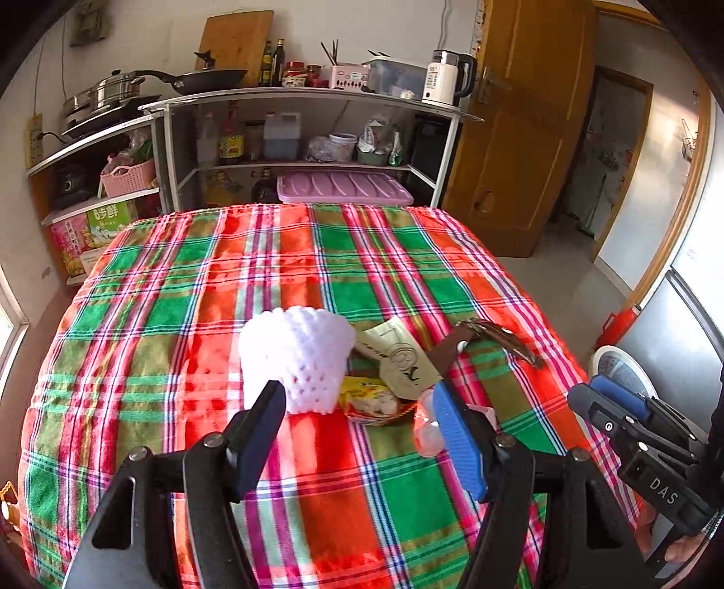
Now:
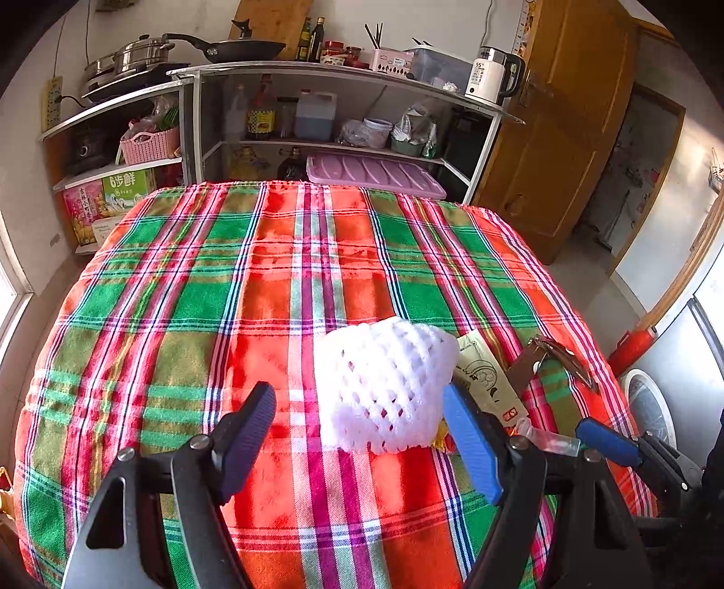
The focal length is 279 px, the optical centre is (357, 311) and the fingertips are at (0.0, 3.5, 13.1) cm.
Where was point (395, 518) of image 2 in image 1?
[310, 478]
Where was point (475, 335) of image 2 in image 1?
[396, 322]
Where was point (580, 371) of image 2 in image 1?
[519, 348]
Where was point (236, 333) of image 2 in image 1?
[193, 333]
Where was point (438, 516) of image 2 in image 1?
[353, 480]
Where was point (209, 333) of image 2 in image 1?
[173, 335]
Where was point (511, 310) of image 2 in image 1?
[444, 297]
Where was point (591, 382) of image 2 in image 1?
[534, 358]
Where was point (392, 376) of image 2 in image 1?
[286, 352]
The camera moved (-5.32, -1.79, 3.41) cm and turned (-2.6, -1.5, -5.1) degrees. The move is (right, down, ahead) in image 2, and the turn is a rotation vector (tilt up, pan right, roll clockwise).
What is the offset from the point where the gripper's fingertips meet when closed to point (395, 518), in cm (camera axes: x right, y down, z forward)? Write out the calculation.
Match in image 1: (310, 478)
Lens distortion: too large to triangulate
Depth ≈ 11.6 cm
Right of the camera ≈ 2.0 cm
Down from the camera ≈ 10.8 cm
Offset = (right, down, depth) − fingertips = (2.0, 10.8, 11.6) − (0.0, 3.5, 13.1) = (2.0, 7.3, -1.5) cm
If I closed now, would that point be between the fingertips? no
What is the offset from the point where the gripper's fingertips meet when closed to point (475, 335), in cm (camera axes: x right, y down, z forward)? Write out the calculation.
Match in image 1: (396, 322)
Lens distortion: too large to triangulate
Depth ≈ 20.3 cm
Right of the camera ≈ 9.1 cm
Down from the camera ≈ 1.9 cm
Offset = (right, down, depth) − fingertips = (9.1, 1.9, 20.3) − (0.0, 3.5, 13.1) = (9.1, -1.6, 7.2) cm
If I closed now, would that point be between the fingertips? no
